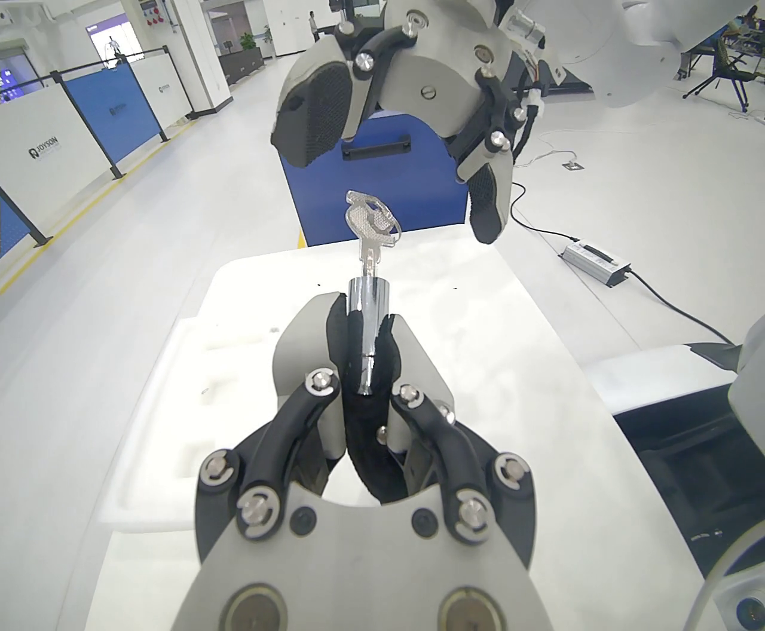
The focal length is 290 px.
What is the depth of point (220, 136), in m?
3.889
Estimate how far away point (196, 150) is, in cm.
357.7
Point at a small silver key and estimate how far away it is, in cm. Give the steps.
Position in the image: (370, 220)
Edge pixels: (356, 235), (397, 221)
Size in pixels = sqrt((397 - 356)**2 + (235 - 221)**2) = 43 px
Physical size ~ 2.2 cm
Distance = focal length * physical size / size in pixels = 290 * 2.2 / 43 = 14.8 cm
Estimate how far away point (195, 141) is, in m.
3.914
